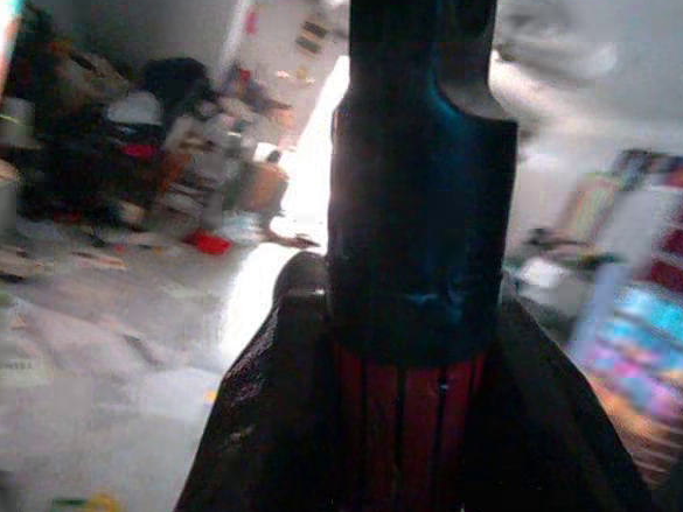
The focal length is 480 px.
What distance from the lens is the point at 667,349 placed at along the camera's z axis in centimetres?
62.1

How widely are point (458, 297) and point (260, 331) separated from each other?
31 millimetres

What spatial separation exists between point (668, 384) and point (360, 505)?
0.692 m

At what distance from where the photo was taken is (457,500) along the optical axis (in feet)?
0.225

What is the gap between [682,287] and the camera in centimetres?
63.8

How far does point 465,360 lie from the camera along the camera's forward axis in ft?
0.196

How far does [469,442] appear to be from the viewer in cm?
6.4

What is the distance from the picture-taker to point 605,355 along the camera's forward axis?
70.3cm

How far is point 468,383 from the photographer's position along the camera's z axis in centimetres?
6.1

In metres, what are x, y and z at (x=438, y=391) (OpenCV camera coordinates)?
(0.012, 0.017, 0.060)

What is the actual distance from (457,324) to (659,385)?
706 millimetres

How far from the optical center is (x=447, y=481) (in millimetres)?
66

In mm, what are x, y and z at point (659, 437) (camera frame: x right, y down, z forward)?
(404, 232, 594)

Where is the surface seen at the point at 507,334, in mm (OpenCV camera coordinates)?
(23, 11, 64)

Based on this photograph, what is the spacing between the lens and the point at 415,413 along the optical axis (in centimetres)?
6.1

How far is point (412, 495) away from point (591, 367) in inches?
29.84
